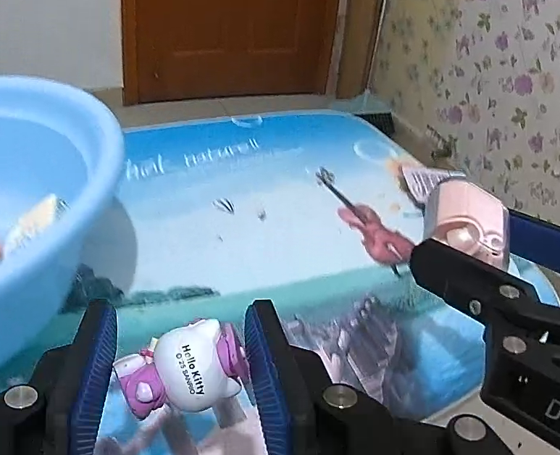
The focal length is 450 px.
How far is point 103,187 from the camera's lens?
18.1cm

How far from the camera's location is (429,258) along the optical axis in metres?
0.163

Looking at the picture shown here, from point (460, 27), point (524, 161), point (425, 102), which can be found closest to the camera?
point (524, 161)

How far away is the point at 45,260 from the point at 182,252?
6.08 inches

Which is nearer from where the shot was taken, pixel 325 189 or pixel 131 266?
pixel 131 266

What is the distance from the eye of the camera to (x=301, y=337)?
0.847 ft

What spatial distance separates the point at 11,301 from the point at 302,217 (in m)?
0.239

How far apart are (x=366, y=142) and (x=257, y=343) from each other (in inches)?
15.94

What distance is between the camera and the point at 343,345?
0.258 m

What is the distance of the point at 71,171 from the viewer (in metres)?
0.256

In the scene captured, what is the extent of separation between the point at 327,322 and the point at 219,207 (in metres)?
0.131

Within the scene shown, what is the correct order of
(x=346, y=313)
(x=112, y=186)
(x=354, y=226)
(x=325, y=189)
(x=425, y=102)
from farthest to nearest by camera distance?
(x=425, y=102)
(x=325, y=189)
(x=354, y=226)
(x=346, y=313)
(x=112, y=186)

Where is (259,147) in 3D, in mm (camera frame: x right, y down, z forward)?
(-19, -78, 432)

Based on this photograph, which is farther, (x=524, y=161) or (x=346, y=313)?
(x=524, y=161)

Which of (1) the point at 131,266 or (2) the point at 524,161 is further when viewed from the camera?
(2) the point at 524,161

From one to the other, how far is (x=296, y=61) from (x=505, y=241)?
1810 millimetres

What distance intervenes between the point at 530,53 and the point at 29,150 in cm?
130.2

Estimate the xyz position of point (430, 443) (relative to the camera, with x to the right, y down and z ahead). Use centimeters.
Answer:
(3.1, 4.1, 7.6)

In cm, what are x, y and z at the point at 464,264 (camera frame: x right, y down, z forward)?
(6.6, 1.4, 15.0)

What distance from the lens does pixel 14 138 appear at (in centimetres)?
27.4

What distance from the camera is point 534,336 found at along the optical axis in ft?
0.378

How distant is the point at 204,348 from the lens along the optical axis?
10.8cm

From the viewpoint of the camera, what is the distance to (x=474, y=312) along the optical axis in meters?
0.140
